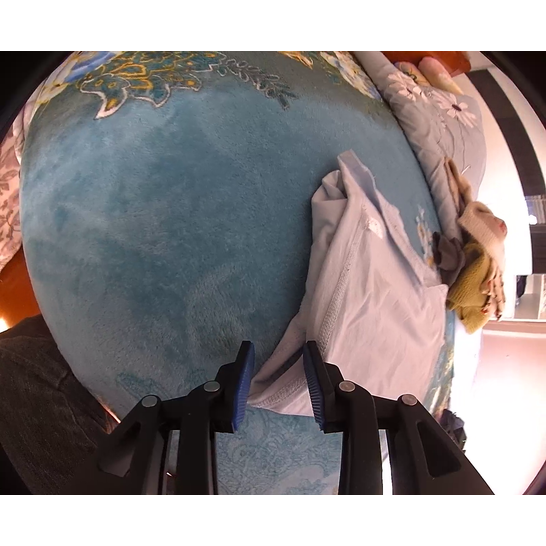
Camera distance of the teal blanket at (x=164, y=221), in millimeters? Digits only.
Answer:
107
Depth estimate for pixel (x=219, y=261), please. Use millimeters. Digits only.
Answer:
127
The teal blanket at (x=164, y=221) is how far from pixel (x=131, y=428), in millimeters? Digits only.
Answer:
108
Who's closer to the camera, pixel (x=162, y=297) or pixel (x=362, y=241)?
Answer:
pixel (x=162, y=297)
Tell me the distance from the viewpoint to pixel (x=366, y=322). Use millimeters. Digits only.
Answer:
180
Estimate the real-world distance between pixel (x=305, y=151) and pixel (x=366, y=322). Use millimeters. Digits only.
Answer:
170
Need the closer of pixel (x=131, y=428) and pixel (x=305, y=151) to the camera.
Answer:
pixel (x=131, y=428)
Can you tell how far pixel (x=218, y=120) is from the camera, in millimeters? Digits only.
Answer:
119
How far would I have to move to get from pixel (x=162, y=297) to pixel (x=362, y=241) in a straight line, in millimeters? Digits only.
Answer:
147
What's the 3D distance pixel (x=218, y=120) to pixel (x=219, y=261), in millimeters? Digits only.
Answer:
115
